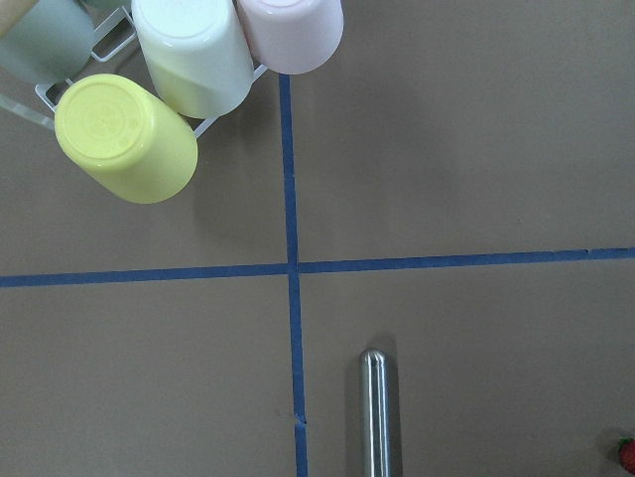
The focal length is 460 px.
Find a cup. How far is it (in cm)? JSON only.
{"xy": [133, 144], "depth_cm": 26.1}
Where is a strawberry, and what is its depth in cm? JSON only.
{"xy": [627, 444], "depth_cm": 40.1}
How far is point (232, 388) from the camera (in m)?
0.411
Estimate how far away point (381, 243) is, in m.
0.414
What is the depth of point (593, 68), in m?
0.418
